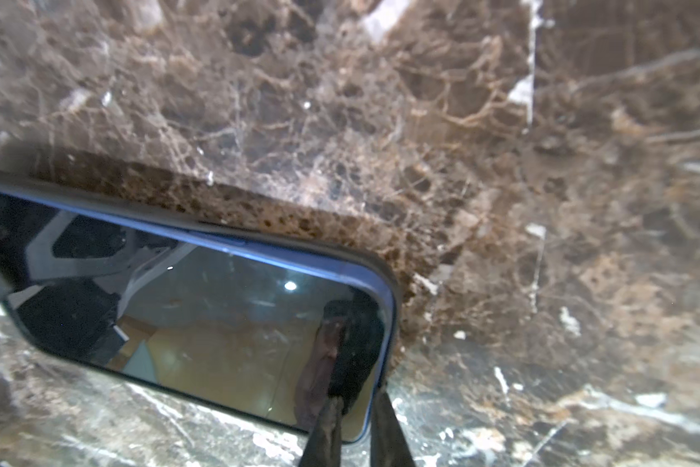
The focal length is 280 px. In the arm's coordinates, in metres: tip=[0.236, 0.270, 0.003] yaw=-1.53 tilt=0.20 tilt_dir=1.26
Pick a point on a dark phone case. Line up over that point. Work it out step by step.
Dark phone case: at (35, 193)
Going straight down, the gripper lands at: (353, 406)
Error right in the image ~ -0.098 m
Error up in the image ~ 0.065 m
Image right, in the arm's axes = (cos(yaw), sin(yaw)) = (cos(-1.53), sin(-1.53)) = (0.041, -0.999)
Image up, in the arm's axes = (-sin(yaw), cos(yaw)) = (0.999, 0.041)
Move = error right * image right + error up * image up = -0.098 * (0.041, -0.999) + 0.065 * (0.999, 0.041) = (0.061, 0.101) m
Target = tip + move = (0.236, 0.270) + (0.061, 0.101) = (0.297, 0.371) m
Distance to move = sqrt(0.061**2 + 0.101**2) = 0.118 m
Lined up already (within 0.02 m)? 0.118 >= 0.02, so no
